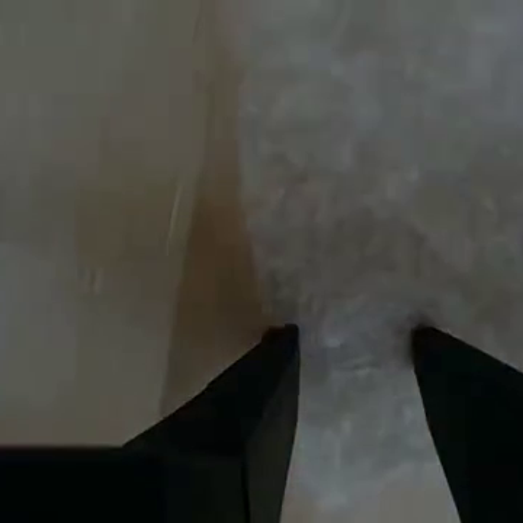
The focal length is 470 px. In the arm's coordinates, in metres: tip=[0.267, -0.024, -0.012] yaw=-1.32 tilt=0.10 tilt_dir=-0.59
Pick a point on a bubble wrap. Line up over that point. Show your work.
Bubble wrap: at (345, 313)
Going straight down, the gripper lands at: (355, 348)
Gap right in the image ~ -0.003 m
Gap up in the image ~ 0.011 m
Image right, in the arm's axes = (cos(yaw), sin(yaw)) = (cos(-1.32), sin(-1.32)) = (0.248, -0.969)
Image up, in the arm's axes = (-sin(yaw), cos(yaw)) = (0.969, 0.248)
Move = gap right * image right + gap up * image up = -0.003 * (0.248, -0.969) + 0.011 * (0.969, 0.248) = (0.010, 0.006) m
New position = tip + move = (0.267, -0.024) + (0.010, 0.006) = (0.277, -0.018) m
Length of the move = sqrt(0.010**2 + 0.006**2) = 0.012 m
Lined up already (within 0.02 m)? 0.012 < 0.02, so yes
